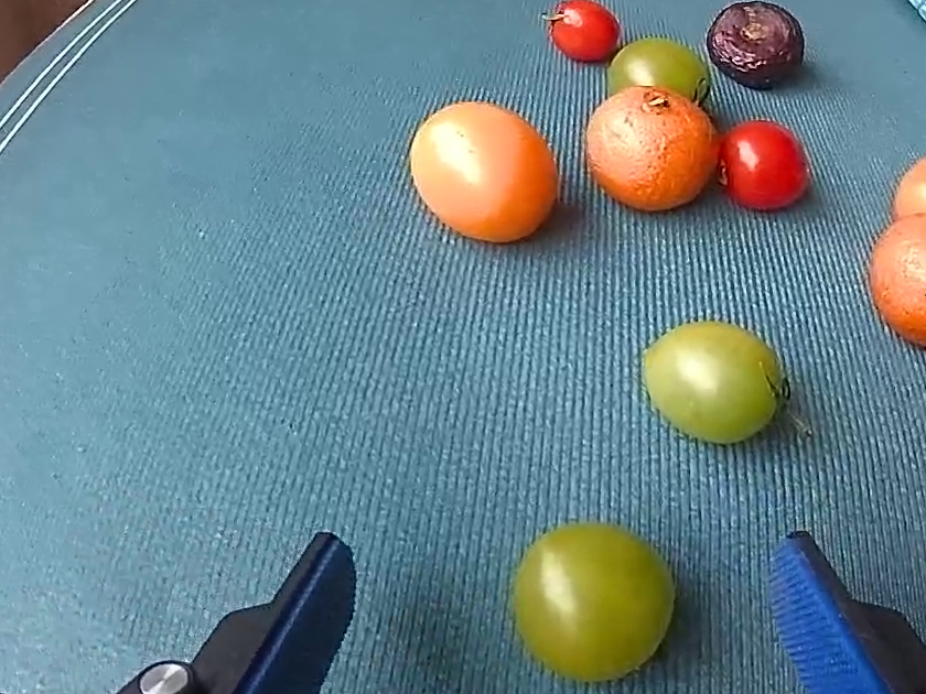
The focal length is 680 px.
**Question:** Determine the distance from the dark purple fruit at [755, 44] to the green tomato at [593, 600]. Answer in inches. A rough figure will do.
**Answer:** 9 in

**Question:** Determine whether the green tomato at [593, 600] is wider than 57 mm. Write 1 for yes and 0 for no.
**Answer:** 0

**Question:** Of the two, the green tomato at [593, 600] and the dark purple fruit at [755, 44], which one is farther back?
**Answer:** The dark purple fruit

